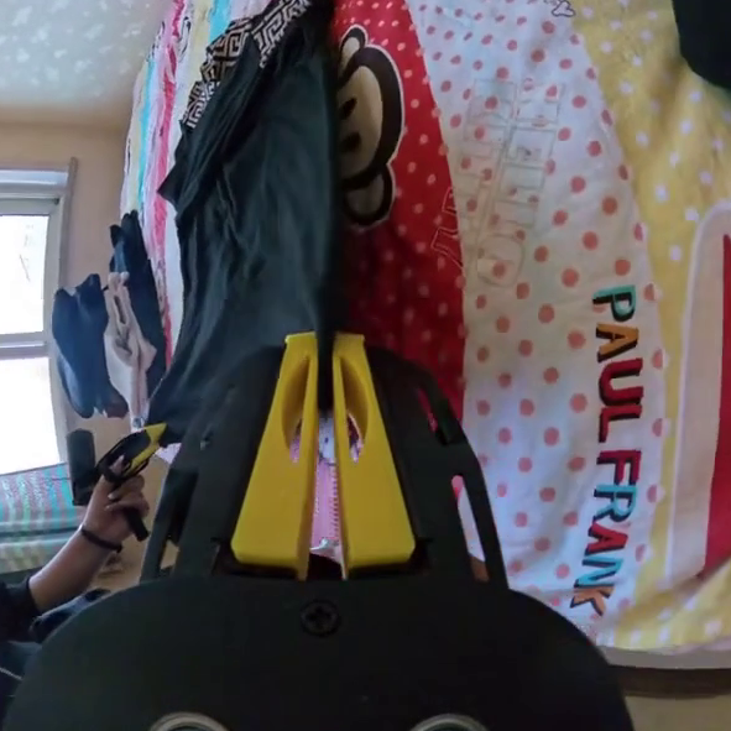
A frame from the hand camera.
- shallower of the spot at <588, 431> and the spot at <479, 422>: the spot at <588, 431>
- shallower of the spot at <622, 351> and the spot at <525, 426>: the spot at <622, 351>
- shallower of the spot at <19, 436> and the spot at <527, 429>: the spot at <527, 429>
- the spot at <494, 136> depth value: 158 millimetres
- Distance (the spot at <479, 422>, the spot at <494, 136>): 153 millimetres
